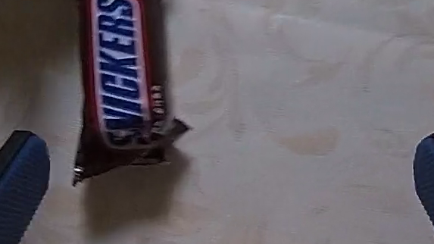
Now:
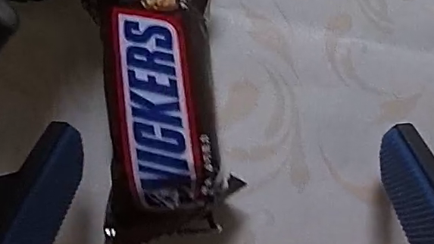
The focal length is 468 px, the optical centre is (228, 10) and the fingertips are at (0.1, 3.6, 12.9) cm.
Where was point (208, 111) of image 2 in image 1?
[162, 69]
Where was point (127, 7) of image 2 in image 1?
out of view
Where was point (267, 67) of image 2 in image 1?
[213, 37]
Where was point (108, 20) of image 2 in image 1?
out of view
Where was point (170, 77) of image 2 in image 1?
[131, 38]
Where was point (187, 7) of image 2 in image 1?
out of view
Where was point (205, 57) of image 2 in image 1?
[161, 25]
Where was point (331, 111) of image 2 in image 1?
[265, 74]
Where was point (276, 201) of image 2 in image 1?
[217, 147]
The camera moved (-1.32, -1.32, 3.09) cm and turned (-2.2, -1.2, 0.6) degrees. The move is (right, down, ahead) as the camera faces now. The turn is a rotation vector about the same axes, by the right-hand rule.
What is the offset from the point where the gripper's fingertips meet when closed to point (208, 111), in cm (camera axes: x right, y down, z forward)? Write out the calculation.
Same point in image 1: (162, 69)
Lens distortion: small
With the camera's turn undone = (162, 69) rotated by (2.2, 1.2, -0.6) degrees = (173, 51)
Parallax in y = 51 − 111 = -60 px
Pixels from centre = 51 − 10 = 41 px
Depth = (focal length × move down − pixels from centre × move ahead) ÷ parallax = (468 × (-1.32) − 41 × 3.09) ÷ (-60) = (-617.76 − 126.69) ÷ (-60) = -744.45 ÷ (-60) = 12.4 cm
Right of the camera = (x − centre x) × depth ÷ focal length = (208 − 228) × 12.4 ÷ 468 = -0.5 cm
Down from the camera = (y − centre y) × depth ÷ focal length = (111 − 10) × 12.4 ÷ 468 = 2.7 cm
From the fingertips = (right, down, depth) − fingertips = (-0.5, 2.7, 12.4) − (0.1, 3.6, 12.9) = (-0.6, -0.9, -0.5) cm
Is that point where the fingertips would close? maybe
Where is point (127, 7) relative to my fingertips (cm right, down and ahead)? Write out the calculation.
Same point in image 1: out of view, so can't triangulate
Depth by eye ≈ 12.7 cm
Right of the camera = (x − centre x) × depth ÷ focal length = (127 − 228) × 12.7 ÷ 468 = -2.7 cm
Down from the camera = (y − centre y) × depth ÷ focal length = (7 − 10) × 12.7 ÷ 468 = -0.1 cm
From the fingertips = (right, down, depth) − fingertips = (-2.7, -0.1, 12.7) − (0.1, 3.6, 12.9) = (-2.8, -3.7, -0.2) cm
Is that point where the fingertips would close? no
